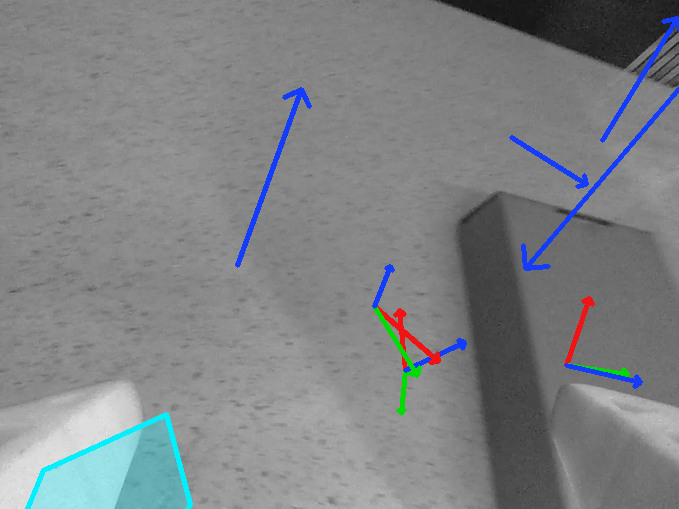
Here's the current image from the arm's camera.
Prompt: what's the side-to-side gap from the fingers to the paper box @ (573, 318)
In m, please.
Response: 0.145 to the right

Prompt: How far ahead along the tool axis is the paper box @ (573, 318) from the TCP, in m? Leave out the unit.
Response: 0.149

